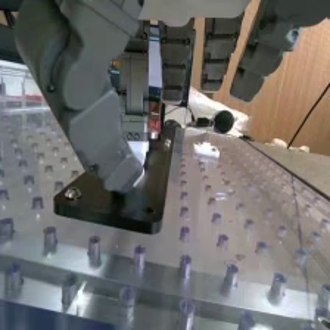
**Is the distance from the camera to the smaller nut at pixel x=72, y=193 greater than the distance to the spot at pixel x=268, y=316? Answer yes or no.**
Yes

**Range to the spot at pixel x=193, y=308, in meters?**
0.083 meters

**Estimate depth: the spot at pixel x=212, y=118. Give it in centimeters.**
114.7 centimeters

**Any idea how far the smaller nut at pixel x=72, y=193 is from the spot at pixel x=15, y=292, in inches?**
2.2 inches

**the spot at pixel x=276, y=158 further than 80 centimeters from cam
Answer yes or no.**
No

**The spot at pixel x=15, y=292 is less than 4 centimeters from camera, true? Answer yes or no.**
No

